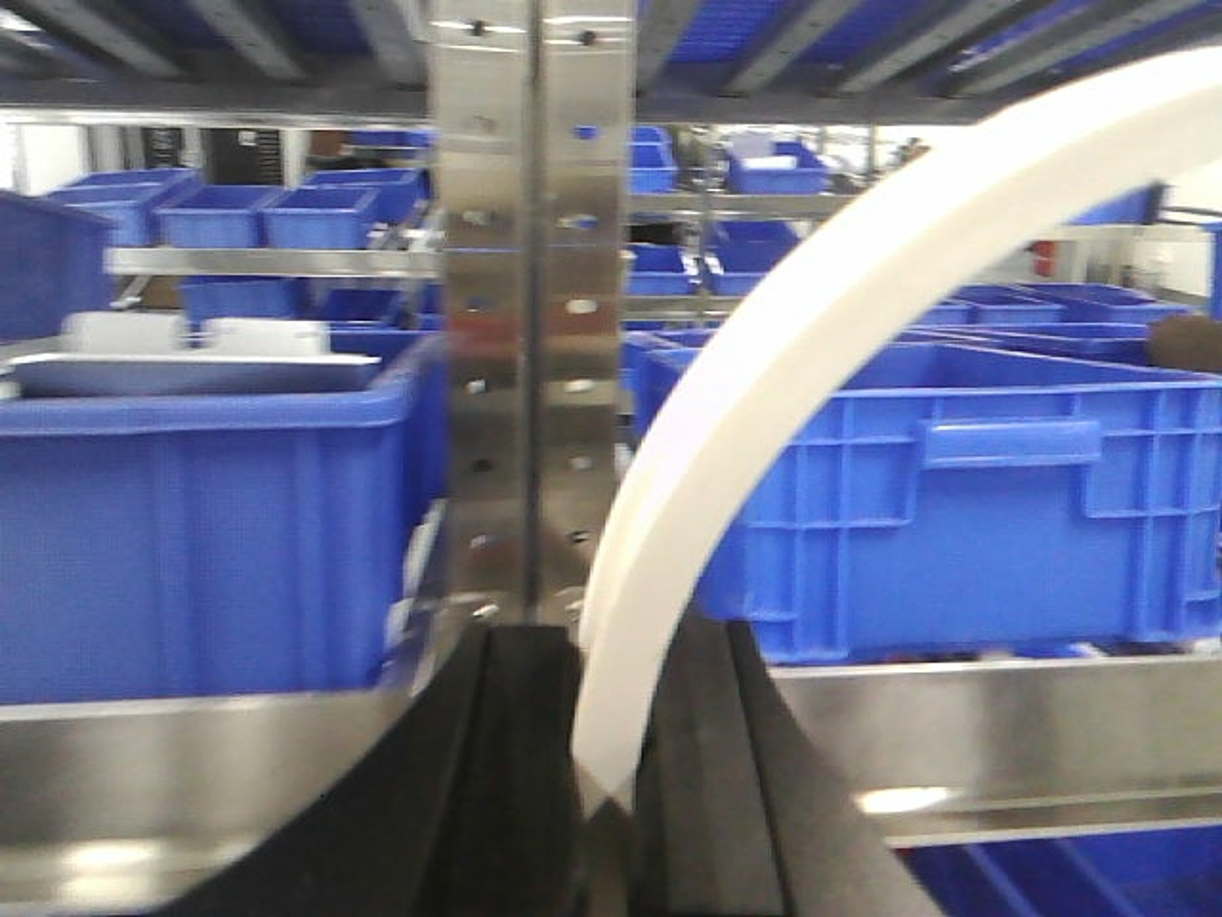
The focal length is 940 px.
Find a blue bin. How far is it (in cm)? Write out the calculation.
Position in the image: (201, 545)
Edge pixels: (215, 396), (228, 692)
Size in the image = √((228 - 215)² + (692 - 396)²) = 296 px
Physical size ≈ 15.4 cm
Depth = focal length × physical size / size in the image = 940 × 15.4 / 296 = 48.9 cm
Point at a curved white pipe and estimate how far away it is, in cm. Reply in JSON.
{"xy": [1114, 132], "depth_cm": 8.5}
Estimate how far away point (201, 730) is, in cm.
46.6
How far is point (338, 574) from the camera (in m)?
0.49
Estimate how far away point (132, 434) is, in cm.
45.0
